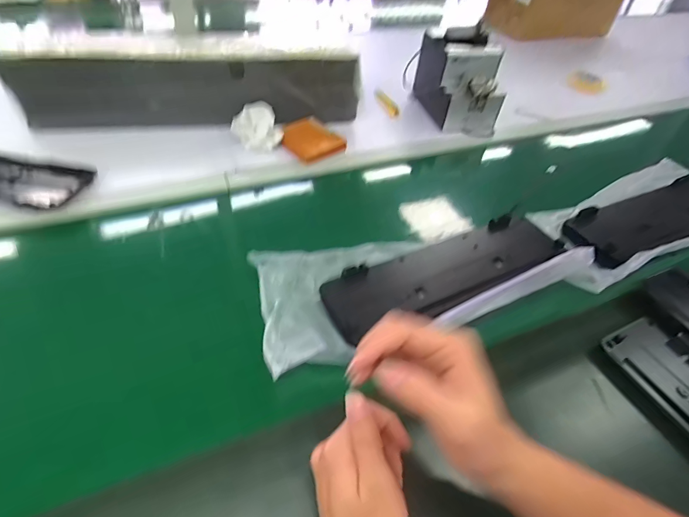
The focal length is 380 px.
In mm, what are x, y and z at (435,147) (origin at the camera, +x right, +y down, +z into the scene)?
(199, -244, 842)

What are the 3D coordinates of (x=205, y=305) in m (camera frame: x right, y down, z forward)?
(-0.215, 0.072, 0.596)

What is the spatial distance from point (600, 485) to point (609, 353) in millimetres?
211

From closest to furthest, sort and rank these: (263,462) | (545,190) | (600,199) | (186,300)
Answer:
(263,462), (186,300), (600,199), (545,190)

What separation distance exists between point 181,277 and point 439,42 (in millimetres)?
671

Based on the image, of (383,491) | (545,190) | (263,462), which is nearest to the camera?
(383,491)

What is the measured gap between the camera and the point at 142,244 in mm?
565

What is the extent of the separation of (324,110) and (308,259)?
0.390 m

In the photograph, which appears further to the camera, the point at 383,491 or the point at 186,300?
the point at 186,300

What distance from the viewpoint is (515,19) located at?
1255 mm

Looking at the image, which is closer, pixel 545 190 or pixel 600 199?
pixel 600 199

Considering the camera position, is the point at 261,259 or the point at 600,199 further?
the point at 600,199

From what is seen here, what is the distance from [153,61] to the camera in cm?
66.7

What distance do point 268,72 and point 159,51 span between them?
0.605ft

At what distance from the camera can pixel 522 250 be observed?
58.4 cm

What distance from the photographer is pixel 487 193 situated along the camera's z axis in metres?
0.917

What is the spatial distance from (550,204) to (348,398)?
95.0 centimetres

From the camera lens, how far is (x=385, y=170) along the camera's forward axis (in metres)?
1.055

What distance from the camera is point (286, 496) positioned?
338mm

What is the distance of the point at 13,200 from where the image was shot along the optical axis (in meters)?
0.566

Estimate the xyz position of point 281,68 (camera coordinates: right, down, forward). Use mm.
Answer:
(-117, -353, 715)

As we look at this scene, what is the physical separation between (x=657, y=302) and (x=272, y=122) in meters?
0.658

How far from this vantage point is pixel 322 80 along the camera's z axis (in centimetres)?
74.2
